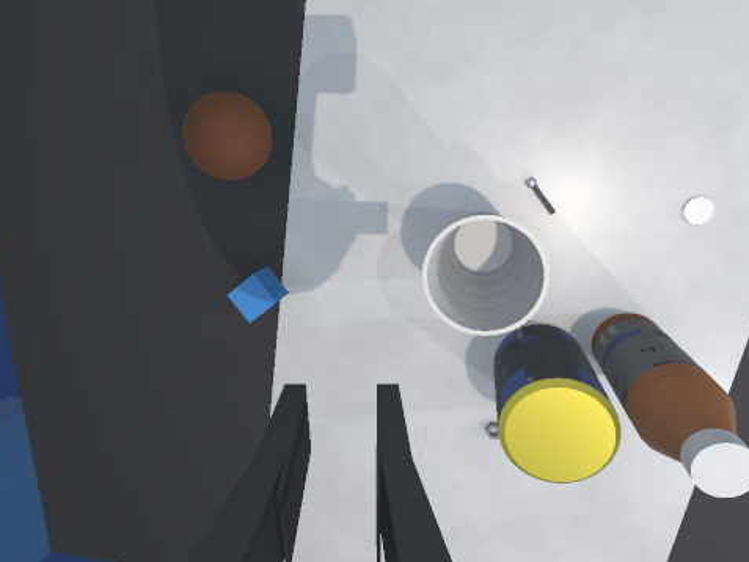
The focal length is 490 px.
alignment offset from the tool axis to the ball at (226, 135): left by 4.0 inches, then up by 1.1 inches
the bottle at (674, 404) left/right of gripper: right
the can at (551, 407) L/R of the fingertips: right
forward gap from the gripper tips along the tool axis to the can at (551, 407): 5.7 inches
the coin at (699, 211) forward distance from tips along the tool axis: 9.8 inches
